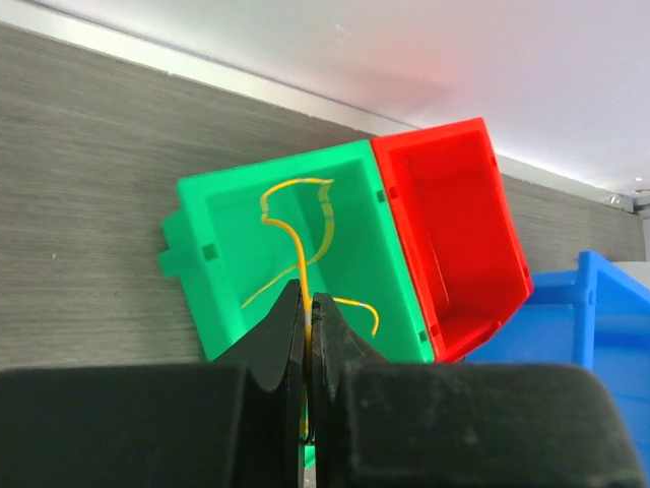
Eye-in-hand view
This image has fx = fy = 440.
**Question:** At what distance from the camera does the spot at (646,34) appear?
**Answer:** around 282 millimetres

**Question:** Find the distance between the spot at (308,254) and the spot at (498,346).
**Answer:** around 186 millimetres

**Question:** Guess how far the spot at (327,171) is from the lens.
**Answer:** around 249 millimetres

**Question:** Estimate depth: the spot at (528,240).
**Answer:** around 475 millimetres

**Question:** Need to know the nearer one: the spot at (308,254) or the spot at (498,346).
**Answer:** the spot at (308,254)

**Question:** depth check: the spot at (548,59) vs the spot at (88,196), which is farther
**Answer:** the spot at (548,59)

